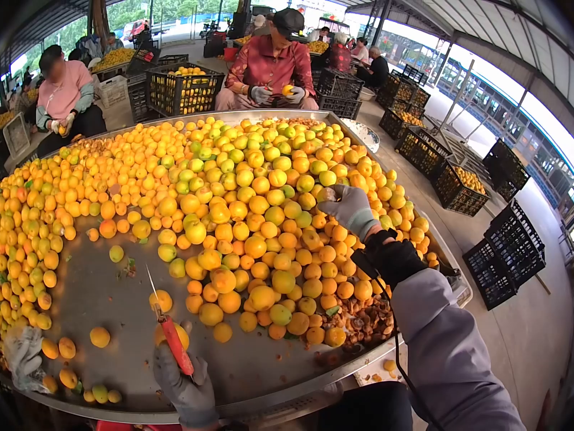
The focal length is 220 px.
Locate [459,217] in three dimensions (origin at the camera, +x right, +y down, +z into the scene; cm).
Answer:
(148.4, -0.1, 147.2)

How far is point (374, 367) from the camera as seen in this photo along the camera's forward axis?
0.707 meters

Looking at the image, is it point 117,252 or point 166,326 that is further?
point 117,252

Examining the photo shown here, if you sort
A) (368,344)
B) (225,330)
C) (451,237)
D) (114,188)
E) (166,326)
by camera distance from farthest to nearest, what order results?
(451,237) → (114,188) → (368,344) → (225,330) → (166,326)

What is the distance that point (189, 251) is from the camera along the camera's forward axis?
532 millimetres

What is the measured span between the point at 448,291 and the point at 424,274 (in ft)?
0.160

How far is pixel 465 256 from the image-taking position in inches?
45.69

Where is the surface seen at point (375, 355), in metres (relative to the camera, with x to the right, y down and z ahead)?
(0.185, 0.291, 0.366)

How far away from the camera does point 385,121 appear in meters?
2.222

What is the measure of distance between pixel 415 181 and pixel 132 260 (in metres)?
1.951

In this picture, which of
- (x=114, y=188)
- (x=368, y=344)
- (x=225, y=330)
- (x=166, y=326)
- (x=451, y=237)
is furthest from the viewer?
(x=451, y=237)

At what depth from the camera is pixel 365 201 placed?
0.419m

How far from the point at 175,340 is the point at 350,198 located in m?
0.380

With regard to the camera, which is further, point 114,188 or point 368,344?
point 114,188

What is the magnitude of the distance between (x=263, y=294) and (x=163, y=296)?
215mm

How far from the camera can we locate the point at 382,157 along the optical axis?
182.6 centimetres

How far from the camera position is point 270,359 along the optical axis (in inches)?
15.10

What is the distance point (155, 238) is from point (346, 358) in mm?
559

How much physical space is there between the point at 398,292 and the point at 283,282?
237 millimetres

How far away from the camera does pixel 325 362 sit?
0.390 m

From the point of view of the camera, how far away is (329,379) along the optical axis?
340mm

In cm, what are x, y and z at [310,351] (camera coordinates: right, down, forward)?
(5.0, 28.9, 40.4)

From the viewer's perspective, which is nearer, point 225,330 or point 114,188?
point 225,330
